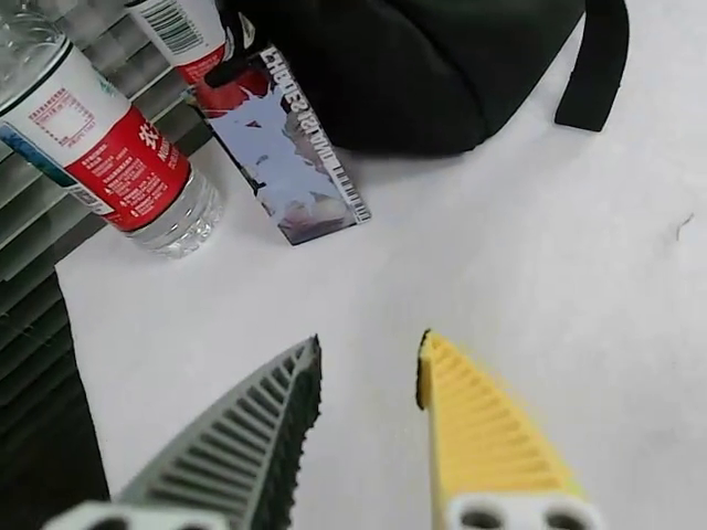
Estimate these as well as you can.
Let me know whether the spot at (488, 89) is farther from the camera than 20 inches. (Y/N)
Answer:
N
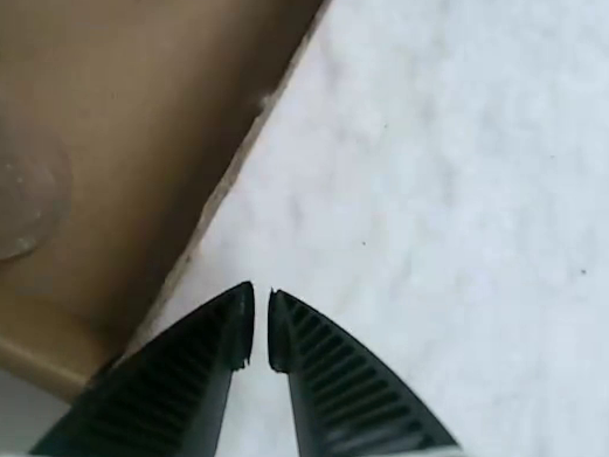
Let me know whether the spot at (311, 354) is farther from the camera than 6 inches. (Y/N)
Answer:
N
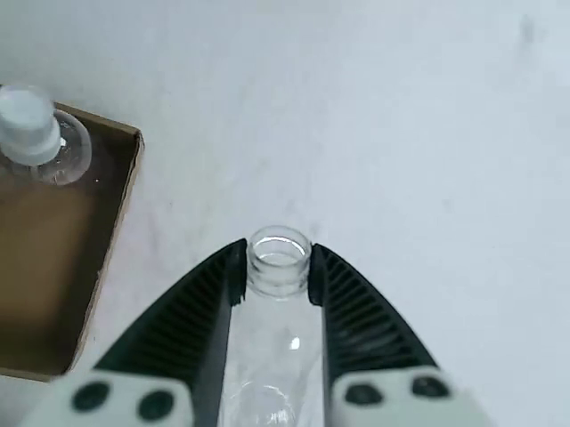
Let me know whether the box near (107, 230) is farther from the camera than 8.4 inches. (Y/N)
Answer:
Y
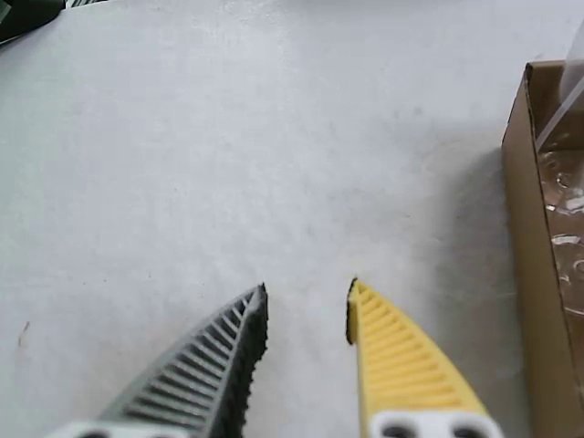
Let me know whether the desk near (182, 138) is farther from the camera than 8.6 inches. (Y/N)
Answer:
Y
